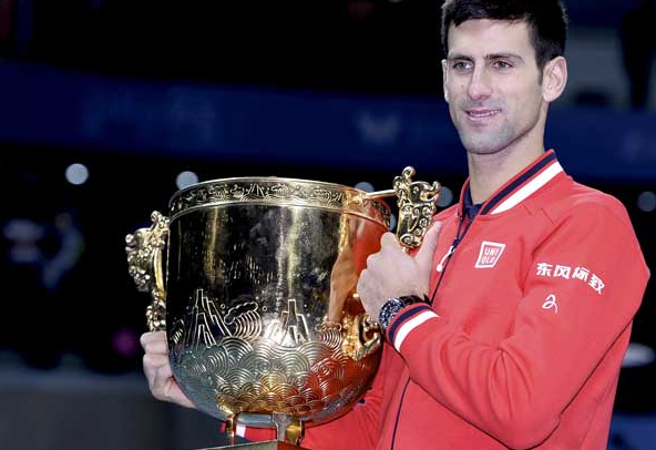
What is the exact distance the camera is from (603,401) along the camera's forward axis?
16.4 feet

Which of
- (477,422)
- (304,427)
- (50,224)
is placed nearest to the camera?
(477,422)

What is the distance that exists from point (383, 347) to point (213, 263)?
62 centimetres

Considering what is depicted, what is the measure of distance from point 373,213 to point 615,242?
67cm

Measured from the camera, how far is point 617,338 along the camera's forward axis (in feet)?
16.4

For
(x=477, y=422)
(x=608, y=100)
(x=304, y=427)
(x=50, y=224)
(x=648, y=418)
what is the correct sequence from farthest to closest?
(x=608, y=100), (x=50, y=224), (x=648, y=418), (x=304, y=427), (x=477, y=422)

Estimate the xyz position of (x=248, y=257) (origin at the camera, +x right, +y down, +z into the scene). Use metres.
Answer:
(-0.15, 0.06, 5.09)

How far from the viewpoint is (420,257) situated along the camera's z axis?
504 cm

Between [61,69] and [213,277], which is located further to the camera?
[61,69]

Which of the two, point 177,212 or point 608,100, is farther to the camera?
point 608,100

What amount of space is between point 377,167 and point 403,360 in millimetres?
14572

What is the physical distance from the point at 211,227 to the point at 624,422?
10174 mm

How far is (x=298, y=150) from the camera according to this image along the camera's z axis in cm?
1942

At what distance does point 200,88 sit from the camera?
63.2 ft

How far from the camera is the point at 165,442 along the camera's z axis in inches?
597

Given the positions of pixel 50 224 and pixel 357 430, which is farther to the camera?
pixel 50 224

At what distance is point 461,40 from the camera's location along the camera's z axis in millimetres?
5203

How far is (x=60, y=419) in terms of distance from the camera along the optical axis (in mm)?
15283

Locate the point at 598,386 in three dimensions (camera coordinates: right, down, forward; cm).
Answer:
(51, 30, 494)

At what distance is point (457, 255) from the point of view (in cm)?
519

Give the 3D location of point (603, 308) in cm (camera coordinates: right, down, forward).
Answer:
(50, 15, 472)

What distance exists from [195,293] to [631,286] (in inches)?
34.2

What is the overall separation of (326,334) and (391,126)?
14.5m
